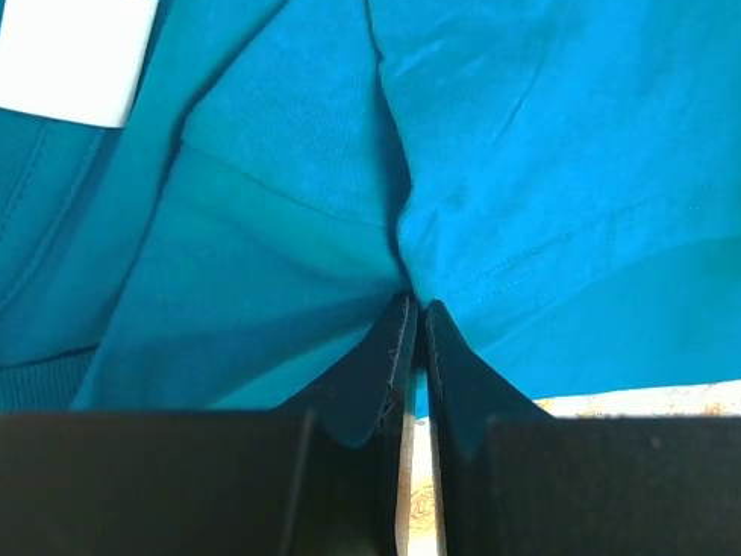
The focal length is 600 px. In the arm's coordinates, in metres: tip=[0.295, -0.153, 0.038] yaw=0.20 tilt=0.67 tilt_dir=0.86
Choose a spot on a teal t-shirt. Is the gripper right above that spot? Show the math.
Teal t-shirt: at (523, 100)
Going straight down, the gripper lands at: (391, 286)
Gap right in the picture ≈ 0.039 m
Gap up in the picture ≈ 0.045 m
Picture right, in the arm's axes = (cos(yaw), sin(yaw)) = (cos(0.20), sin(0.20)) = (0.980, 0.199)
Picture up, in the arm's axes = (-sin(yaw), cos(yaw)) = (-0.199, 0.980)
Move = gap right · picture right + gap up · picture up = 0.039 · (0.980, 0.199) + 0.045 · (-0.199, 0.980) = (0.029, 0.052) m
New position = tip + move = (0.295, -0.153) + (0.029, 0.052) = (0.324, -0.101) m
Length of the move = √(0.029² + 0.052²) = 0.060 m
Lined up (within 0.02 m)? 0.060 ≥ 0.02, so no
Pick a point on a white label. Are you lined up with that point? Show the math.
White label: at (76, 29)
Going straight down, the gripper lands at: (391, 286)
Gap right in the picture ≈ -0.059 m
Gap up in the picture ≈ 0.070 m
Picture right, in the arm's axes = (cos(yaw), sin(yaw)) = (cos(0.20), sin(0.20)) = (0.980, 0.199)
Picture up, in the arm's axes = (-sin(yaw), cos(yaw)) = (-0.199, 0.980)
Move = gap right · picture right + gap up · picture up = -0.059 · (0.980, 0.199) + 0.070 · (-0.199, 0.980) = (-0.072, 0.057) m
New position = tip + move = (0.295, -0.153) + (-0.072, 0.057) = (0.223, -0.096) m
Length of the move = √((-0.072)² + 0.057²) = 0.092 m
Lined up (within 0.02 m)? 0.092 ≥ 0.02, so no
